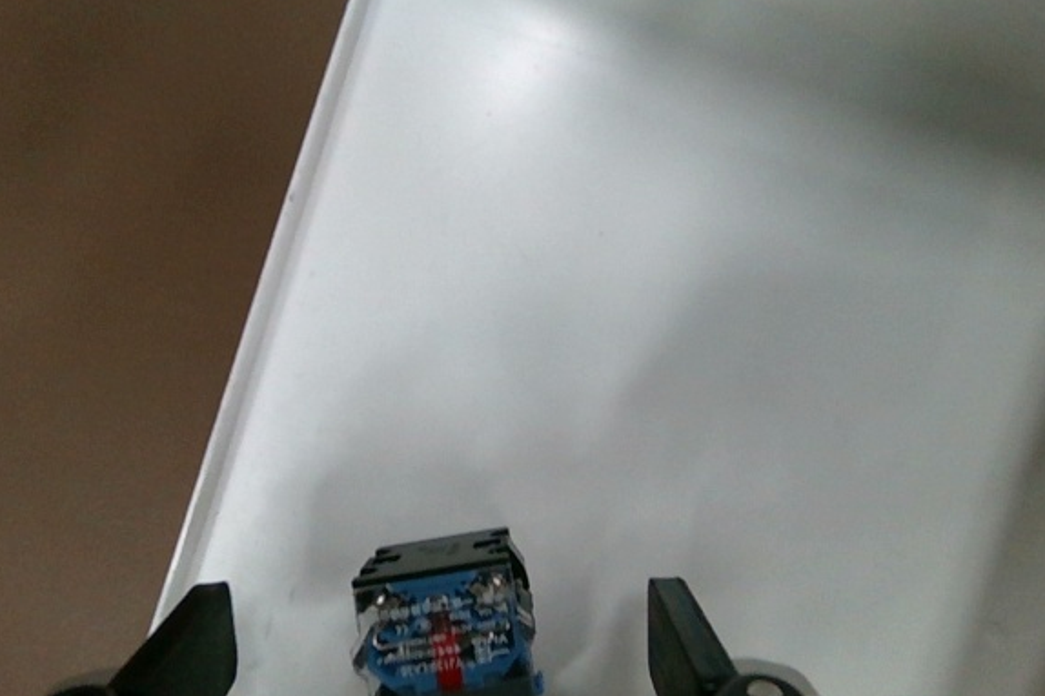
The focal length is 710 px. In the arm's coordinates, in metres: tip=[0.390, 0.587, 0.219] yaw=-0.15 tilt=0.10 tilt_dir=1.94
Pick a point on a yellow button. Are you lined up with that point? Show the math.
Yellow button: pixel (443, 662)
Going straight down, the gripper lands at: (442, 592)
Error right in the picture: about 0.001 m
Error up in the picture: about -0.008 m
Picture right, in the arm's axes = (cos(yaw), sin(yaw)) = (cos(-0.15), sin(-0.15)) = (0.989, -0.149)
Picture up, in the arm's axes = (-sin(yaw), cos(yaw)) = (0.149, 0.989)
Move = error right * picture right + error up * picture up = 0.001 * (0.989, -0.149) + (-0.008) * (0.149, 0.989) = (0.000, -0.008) m
New position = tip + move = (0.390, 0.587) + (0.000, -0.008) = (0.390, 0.579) m
Length of the move = sqrt(0.000^2 + (-0.008)^2) = 0.008 m
Lined up (within 0.02 m)? 0.008 < 0.02, so yes
